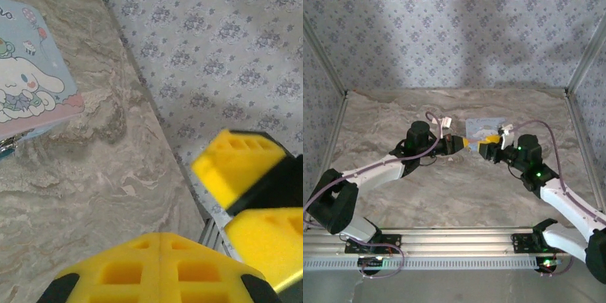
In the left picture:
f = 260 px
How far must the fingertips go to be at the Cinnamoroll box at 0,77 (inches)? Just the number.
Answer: 8.1
